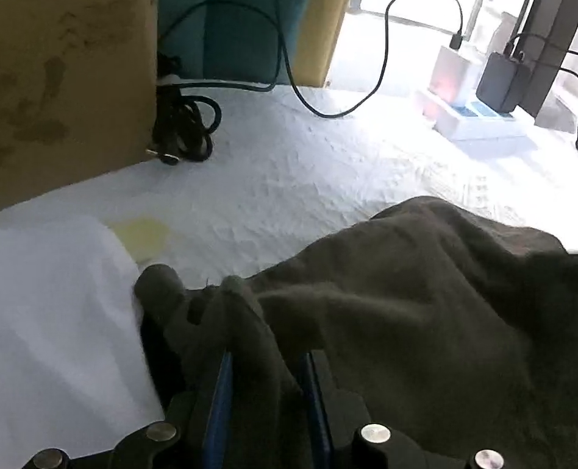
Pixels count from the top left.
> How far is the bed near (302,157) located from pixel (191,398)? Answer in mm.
208mm
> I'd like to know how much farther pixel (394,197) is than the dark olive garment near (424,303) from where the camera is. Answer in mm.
109mm
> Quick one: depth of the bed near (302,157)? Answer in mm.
270mm
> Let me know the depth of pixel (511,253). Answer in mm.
177mm
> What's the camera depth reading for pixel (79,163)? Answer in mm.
201mm
